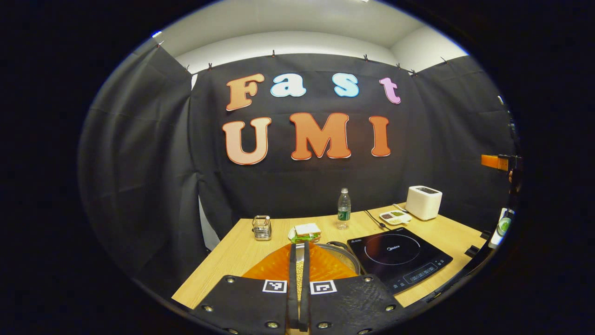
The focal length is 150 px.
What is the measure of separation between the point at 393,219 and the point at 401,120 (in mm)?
750

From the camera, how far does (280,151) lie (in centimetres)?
82.0

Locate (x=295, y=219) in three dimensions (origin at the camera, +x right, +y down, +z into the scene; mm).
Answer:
(-15, 311, 798)

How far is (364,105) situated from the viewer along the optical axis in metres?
0.793

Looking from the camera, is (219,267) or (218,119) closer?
(219,267)

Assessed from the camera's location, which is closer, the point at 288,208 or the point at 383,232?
the point at 383,232

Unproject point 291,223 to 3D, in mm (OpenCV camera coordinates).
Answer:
(-34, 317, 750)

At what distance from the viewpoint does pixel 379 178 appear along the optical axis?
2.780ft

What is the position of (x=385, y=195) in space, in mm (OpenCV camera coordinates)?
(578, 184, 856)

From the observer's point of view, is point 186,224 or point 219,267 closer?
point 219,267

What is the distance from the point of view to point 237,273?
338mm

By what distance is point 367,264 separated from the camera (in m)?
0.312

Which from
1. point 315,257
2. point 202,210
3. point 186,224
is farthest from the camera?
point 202,210

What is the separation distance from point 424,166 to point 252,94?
133.5 cm

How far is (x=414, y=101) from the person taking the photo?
2.543ft

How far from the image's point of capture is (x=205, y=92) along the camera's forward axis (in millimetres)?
740

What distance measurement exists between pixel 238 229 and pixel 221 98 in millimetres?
902

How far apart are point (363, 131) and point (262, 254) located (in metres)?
0.895

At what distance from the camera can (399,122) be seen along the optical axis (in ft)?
2.642

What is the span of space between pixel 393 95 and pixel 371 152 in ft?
1.816

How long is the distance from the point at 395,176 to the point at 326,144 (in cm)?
54.1

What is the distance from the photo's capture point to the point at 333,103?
788 millimetres

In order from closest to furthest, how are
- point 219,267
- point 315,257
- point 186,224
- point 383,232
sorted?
point 315,257, point 219,267, point 383,232, point 186,224
